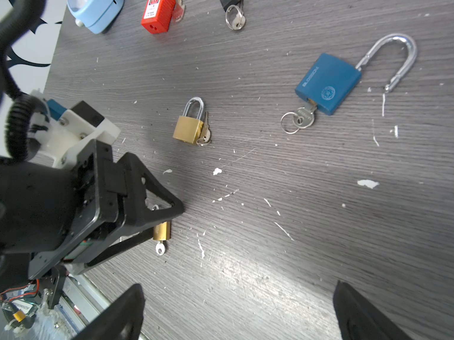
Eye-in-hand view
In image coordinates, must the key near (x=159, y=249) move up or down to reach the larger brass padlock near (x=188, y=129)?

up

In image terms, is the needed movement of the blue padlock near (x=328, y=81) to the left or to the right to align it with the gripper?

left

To bring the key near (x=159, y=249) to the blue padlock near (x=328, y=81), should the robot move it toward the left or the right side of the image?

right

Picture-wise, does getting the key near (x=159, y=249) to the blue padlock near (x=328, y=81) require moving it down or up?

up

Which sideways direction should the gripper take to stay clear of the larger brass padlock near (x=188, y=129)?

right

The blue padlock near (x=328, y=81) is the target. Does the larger brass padlock near (x=188, y=129) need to go farther from the camera or closer to it to reach it? Answer with one word.

closer

